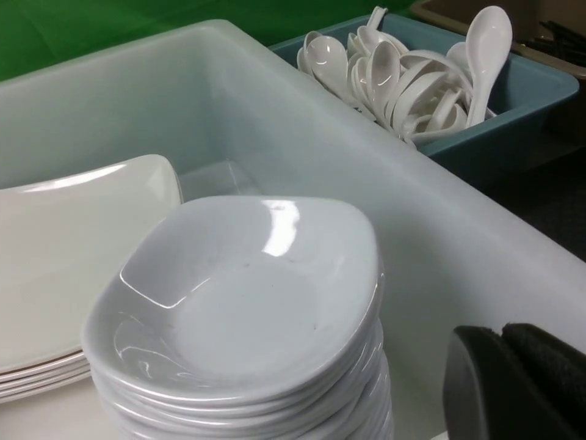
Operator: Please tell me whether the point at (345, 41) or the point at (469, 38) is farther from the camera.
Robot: the point at (345, 41)
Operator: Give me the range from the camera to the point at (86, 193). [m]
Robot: 0.529 meters
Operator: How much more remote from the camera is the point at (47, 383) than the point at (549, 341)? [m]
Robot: 0.259 meters
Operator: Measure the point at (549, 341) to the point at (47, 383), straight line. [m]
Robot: 0.346 meters
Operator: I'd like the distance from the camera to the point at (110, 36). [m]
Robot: 0.585 meters
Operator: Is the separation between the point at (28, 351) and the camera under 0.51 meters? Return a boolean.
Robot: true
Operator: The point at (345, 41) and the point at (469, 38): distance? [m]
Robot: 0.169 meters
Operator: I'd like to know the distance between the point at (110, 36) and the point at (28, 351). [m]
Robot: 0.352 meters
